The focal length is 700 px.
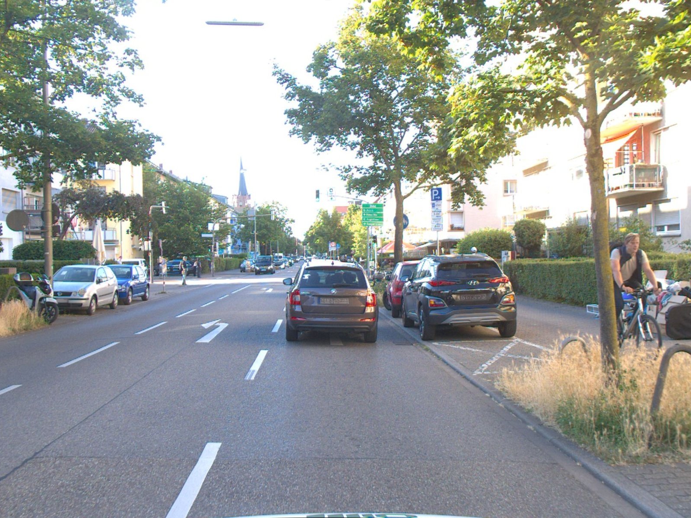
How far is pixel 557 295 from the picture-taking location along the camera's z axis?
20483mm

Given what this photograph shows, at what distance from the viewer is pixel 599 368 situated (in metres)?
6.87

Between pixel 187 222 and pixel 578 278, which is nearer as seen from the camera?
pixel 578 278

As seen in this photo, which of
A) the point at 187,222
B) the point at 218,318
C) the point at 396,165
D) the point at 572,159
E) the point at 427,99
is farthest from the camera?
the point at 187,222

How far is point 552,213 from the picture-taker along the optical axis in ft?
134

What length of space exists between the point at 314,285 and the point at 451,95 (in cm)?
479

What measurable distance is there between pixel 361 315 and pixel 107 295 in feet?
44.3

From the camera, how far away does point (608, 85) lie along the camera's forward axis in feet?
22.4

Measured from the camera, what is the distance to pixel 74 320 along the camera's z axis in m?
19.5

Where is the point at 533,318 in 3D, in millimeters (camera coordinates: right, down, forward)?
(4408, 1325, 16526)

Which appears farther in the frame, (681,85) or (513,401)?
(513,401)

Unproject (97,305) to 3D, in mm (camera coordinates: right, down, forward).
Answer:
(-7868, 1413, 21913)

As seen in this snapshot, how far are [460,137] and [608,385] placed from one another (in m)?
4.36

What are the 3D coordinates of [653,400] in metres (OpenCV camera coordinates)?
(2.53, 1.11, 5.82)

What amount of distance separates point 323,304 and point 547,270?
1106 centimetres

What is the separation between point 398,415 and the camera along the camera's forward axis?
22.8ft

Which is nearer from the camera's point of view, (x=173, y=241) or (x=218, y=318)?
(x=218, y=318)

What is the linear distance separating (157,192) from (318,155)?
52993 mm

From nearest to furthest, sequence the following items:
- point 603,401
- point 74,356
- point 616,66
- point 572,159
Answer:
point 603,401 → point 616,66 → point 74,356 → point 572,159

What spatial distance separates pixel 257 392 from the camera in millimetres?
7937

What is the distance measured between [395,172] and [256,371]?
14.2m

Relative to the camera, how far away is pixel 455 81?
8.36m

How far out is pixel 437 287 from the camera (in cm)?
1306
